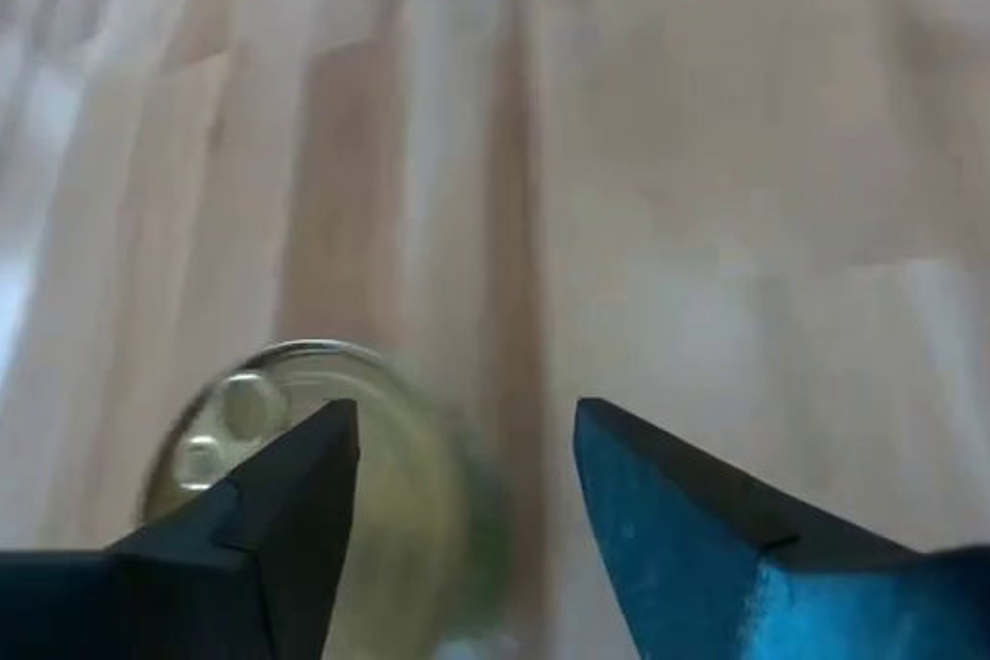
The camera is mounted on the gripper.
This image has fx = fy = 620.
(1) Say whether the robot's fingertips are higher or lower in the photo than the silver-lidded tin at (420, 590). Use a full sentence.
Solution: The robot's fingertips are higher in the photo.
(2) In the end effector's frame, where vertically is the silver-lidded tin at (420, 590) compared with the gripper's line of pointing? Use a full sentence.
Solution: In the gripper frame, the vertical correction needed to align with the silver-lidded tin is 5.4 centimeters down.
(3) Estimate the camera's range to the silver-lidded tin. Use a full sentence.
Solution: The distance from the camera to the silver-lidded tin comes out to 14.5 centimeters.
